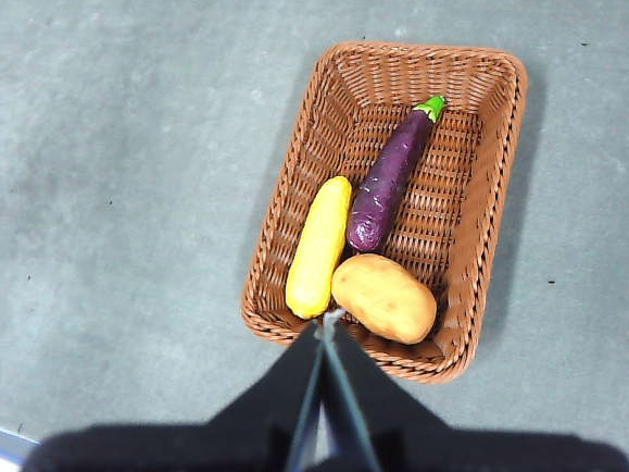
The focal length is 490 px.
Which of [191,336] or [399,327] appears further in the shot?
[191,336]

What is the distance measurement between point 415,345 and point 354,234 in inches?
4.15

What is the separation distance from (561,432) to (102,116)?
57.2cm

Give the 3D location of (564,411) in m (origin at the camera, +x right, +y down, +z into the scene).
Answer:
(0.196, 0.138, 0.380)

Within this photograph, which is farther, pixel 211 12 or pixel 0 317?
pixel 211 12

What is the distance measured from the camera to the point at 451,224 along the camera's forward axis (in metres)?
0.443

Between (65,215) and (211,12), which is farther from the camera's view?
(211,12)

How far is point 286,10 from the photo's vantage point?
0.577 meters

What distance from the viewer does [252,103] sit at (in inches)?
21.46

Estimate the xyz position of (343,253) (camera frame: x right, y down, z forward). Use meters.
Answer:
(0.027, 0.016, 0.442)

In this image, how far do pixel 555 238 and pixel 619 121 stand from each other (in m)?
0.128

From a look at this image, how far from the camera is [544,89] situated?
0.468 metres

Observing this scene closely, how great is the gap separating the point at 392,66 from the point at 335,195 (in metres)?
0.138

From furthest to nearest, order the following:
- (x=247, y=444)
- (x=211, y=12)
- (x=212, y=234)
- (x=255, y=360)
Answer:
1. (x=211, y=12)
2. (x=212, y=234)
3. (x=255, y=360)
4. (x=247, y=444)

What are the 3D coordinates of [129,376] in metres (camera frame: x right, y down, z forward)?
(-0.177, 0.135, 0.479)

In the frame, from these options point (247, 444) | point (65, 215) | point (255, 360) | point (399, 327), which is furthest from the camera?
point (65, 215)

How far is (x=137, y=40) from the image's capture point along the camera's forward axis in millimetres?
618

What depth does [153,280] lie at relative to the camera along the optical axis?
505 millimetres

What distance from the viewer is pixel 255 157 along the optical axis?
522mm

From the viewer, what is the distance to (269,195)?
0.503m

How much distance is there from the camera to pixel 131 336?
1.612 ft

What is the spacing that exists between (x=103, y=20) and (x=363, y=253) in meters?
0.484

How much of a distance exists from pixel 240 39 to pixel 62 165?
10.00 inches
